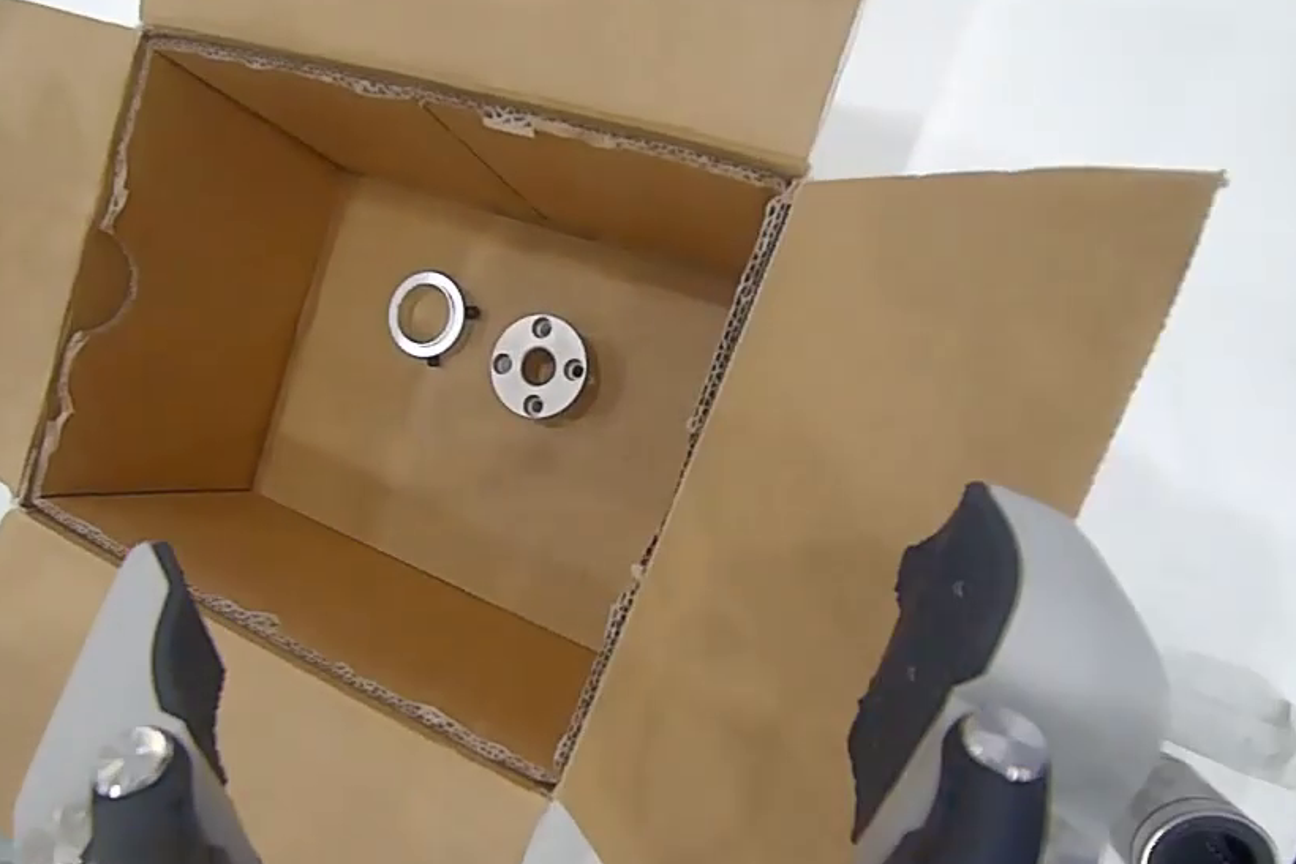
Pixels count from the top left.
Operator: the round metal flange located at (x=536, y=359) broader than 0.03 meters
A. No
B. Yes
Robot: B
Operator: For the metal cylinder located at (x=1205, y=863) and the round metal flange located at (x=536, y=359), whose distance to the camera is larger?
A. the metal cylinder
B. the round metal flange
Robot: B
